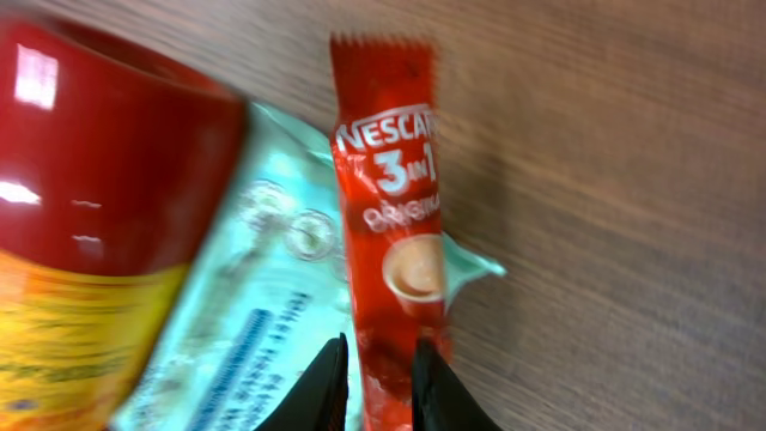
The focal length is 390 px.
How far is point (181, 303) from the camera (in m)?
0.112
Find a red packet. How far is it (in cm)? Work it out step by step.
Pixel: (381, 143)
Edge pixels: (344, 235), (439, 231)
Span in the image = sqrt((439 - 344)^2 + (235 - 231)^2) = 95 px
Actual span ≈ 2.3 cm
Distance = focal length * actual span / span in the image = 390 * 2.3 / 95 = 9.4 cm
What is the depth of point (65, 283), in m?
0.092
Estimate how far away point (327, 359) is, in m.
0.079
